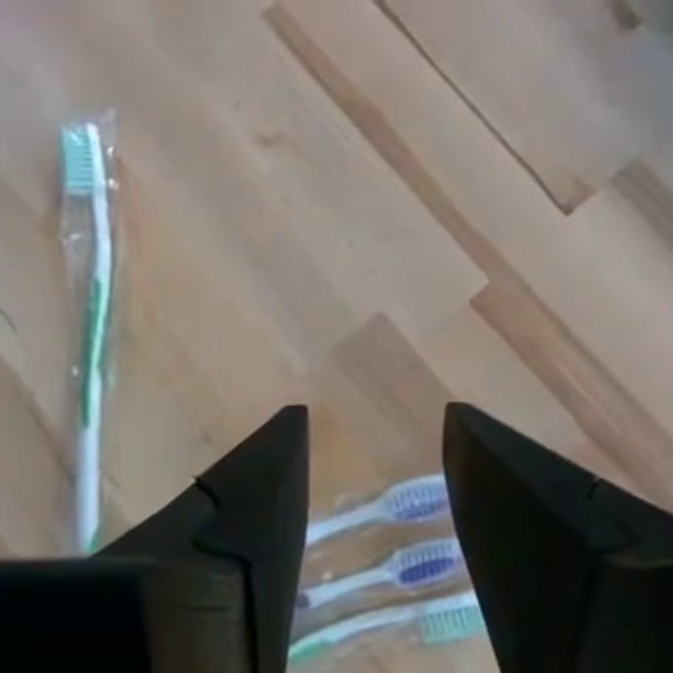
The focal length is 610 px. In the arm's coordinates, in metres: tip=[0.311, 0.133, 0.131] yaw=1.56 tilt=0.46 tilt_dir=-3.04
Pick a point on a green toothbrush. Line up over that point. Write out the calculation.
Green toothbrush: pixel (96, 320)
Going straight down, the gripper lands at: (375, 415)
Gap right in the image ≈ -0.115 m
Gap up in the image ≈ 0.038 m
Image right, in the arm's axes = (cos(yaw), sin(yaw)) = (cos(1.56), sin(1.56)) = (0.011, 1.000)
Image up, in the arm's axes = (-sin(yaw), cos(yaw)) = (-1.000, 0.011)
Move = gap right × image right + gap up × image up = -0.115 × (0.011, 1.000) + 0.038 × (-1.000, 0.011) = (-0.039, -0.115) m
Target = tip + move = (0.311, 0.133) + (-0.039, -0.115) = (0.272, 0.018) m
Distance to move = √((-0.039)² + (-0.115)²) = 0.121 m
Lined up before the move (within 0.02 m)? 0.121 ≥ 0.02, so no
